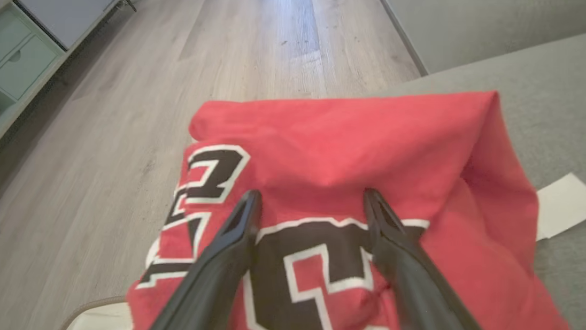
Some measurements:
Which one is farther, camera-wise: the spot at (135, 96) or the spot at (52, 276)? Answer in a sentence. Of the spot at (135, 96) and the spot at (52, 276), the one with the larger depth is the spot at (135, 96).
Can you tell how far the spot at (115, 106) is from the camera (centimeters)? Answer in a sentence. The range from the camera to the spot at (115, 106) is 132 cm.
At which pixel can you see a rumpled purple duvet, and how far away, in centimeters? This image doesn't seem to have a rumpled purple duvet in it.
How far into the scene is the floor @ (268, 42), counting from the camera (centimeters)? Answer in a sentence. The floor @ (268, 42) sits 120 cm from the camera.
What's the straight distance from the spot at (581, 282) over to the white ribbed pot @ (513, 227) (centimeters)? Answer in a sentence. There isn't a white ribbed pot in this view.
